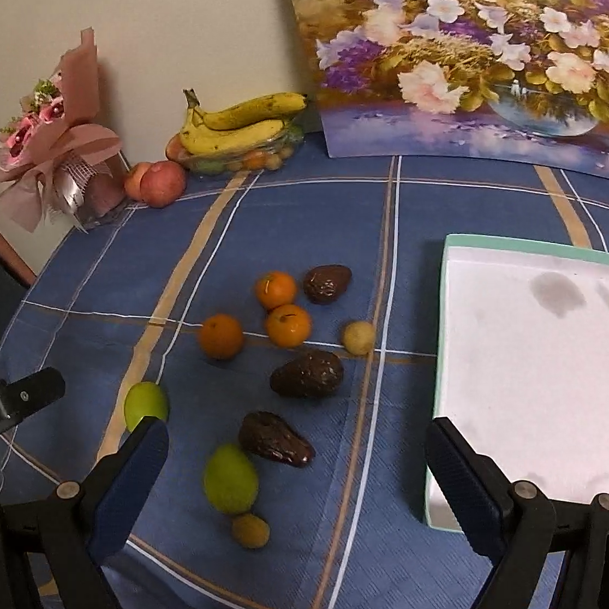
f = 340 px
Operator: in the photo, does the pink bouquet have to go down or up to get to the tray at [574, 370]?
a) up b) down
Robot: b)
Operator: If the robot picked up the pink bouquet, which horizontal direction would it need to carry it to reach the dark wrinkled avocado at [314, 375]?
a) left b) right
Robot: b)
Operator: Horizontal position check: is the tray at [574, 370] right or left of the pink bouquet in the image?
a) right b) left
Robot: a)
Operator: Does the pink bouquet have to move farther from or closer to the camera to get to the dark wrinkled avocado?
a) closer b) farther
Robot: a)
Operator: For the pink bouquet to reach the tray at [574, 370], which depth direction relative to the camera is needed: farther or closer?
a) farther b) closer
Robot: b)
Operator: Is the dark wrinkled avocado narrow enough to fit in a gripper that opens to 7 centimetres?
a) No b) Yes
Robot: b)
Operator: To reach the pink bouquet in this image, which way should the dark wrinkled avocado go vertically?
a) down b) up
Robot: b)
